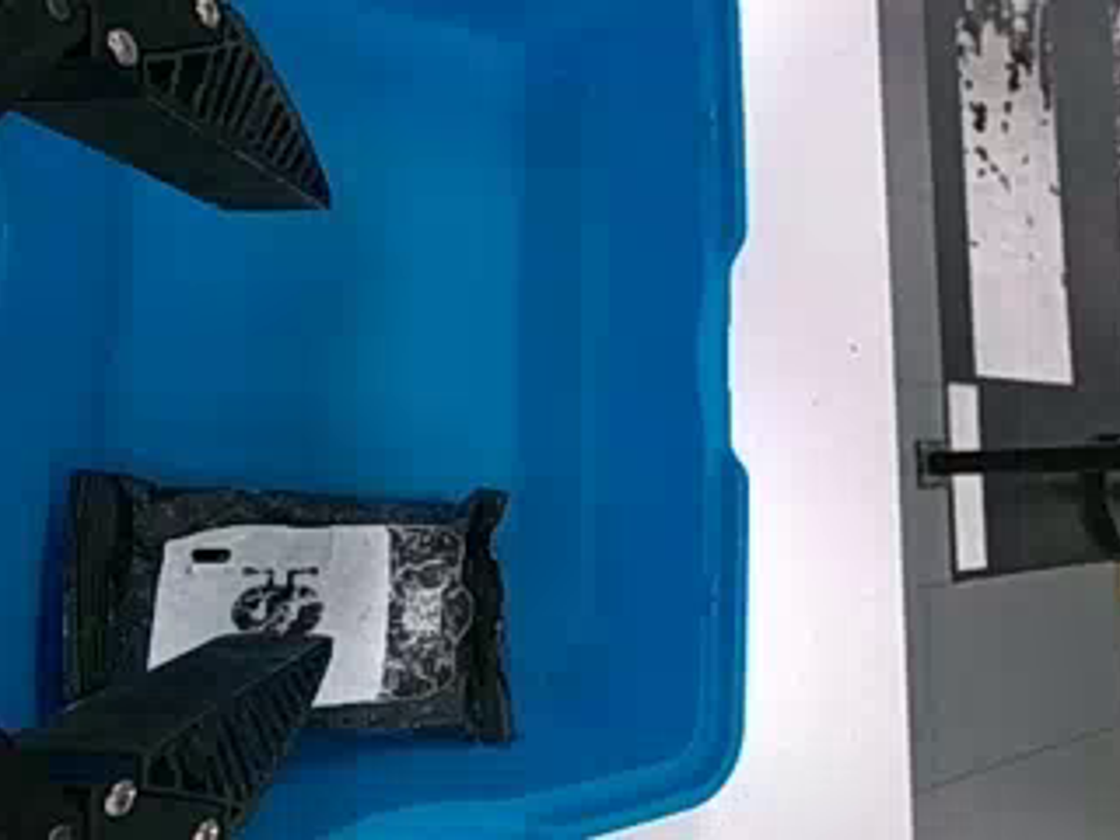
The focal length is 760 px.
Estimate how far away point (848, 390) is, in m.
0.42
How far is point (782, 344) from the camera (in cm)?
39.4
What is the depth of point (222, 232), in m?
0.26
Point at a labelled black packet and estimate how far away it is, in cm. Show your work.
Pixel: (201, 565)
Opposite edges: (64, 596), (501, 616)
Size in the image = sqrt((501 - 64)^2 + (616 - 596)^2) = 437 px
Physical size: about 13.2 cm
Depth = focal length * physical size / size in the image = 760 * 13.2 / 437 = 23.0 cm
